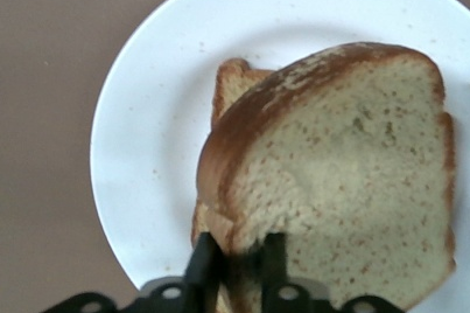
Input: I want to know the distance between the gripper fingertips and the plate at pixel (x=274, y=9). I need it in inches. Digits only.
Output: 4.5
